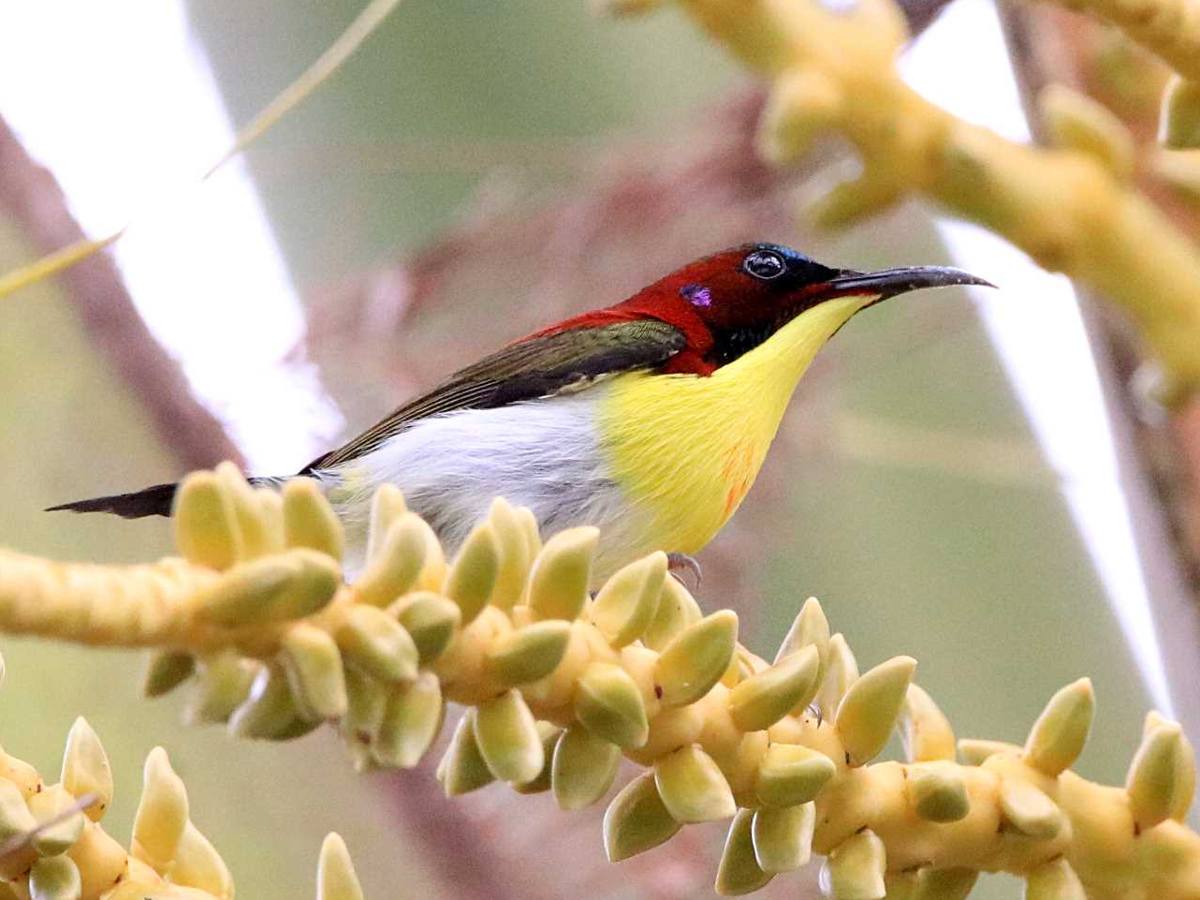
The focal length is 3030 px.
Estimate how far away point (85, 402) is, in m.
0.306
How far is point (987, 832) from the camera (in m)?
0.218
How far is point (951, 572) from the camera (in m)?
0.375
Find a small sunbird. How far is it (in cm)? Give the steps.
Position in the image: (610, 412)
Edges: (65, 504), (986, 282)
Size in pixels = sqrt((986 - 65)^2 + (504 - 282)^2) = 947 px
Actual size ≈ 10.3 cm
Distance = focal length * actual size / size in pixels = 3030 * 10.3 / 947 = 33.0 cm
